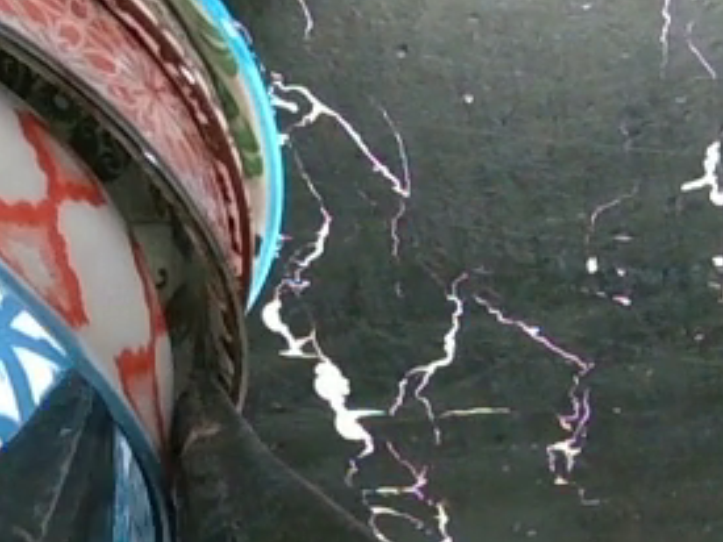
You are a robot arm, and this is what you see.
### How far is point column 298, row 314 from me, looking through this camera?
0.257 meters

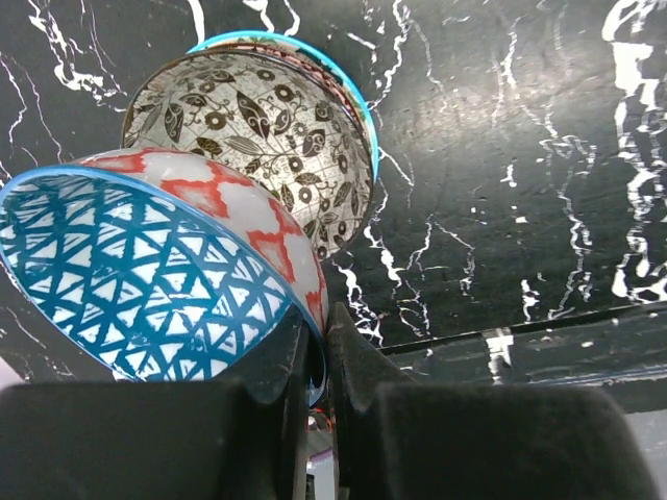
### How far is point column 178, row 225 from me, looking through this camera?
0.166 meters

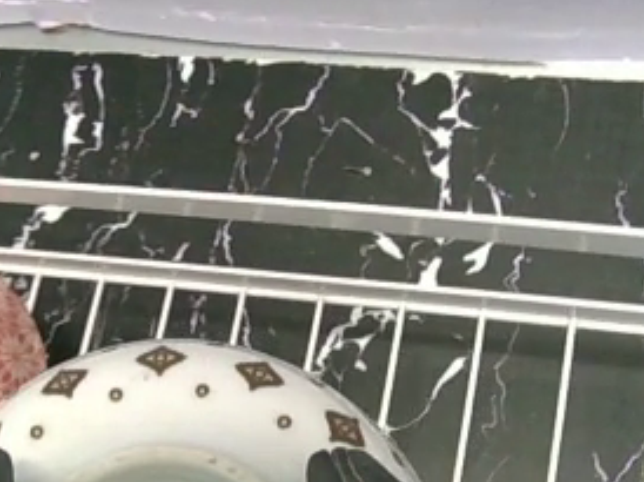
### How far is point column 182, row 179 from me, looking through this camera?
0.386 meters

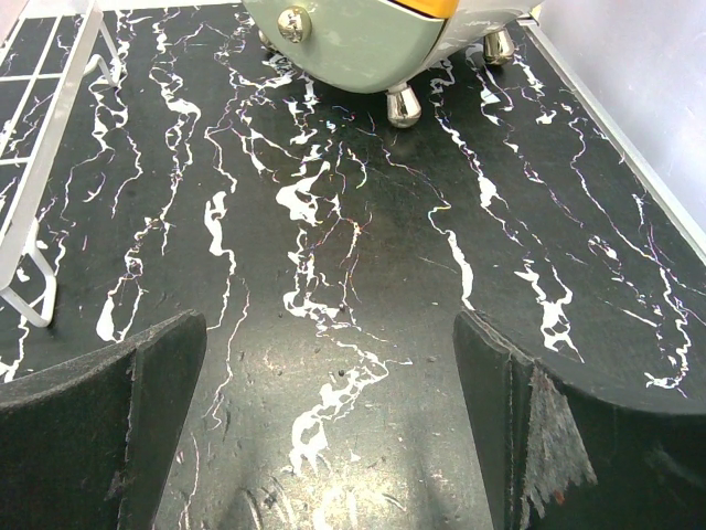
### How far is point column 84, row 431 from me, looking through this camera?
0.079 meters

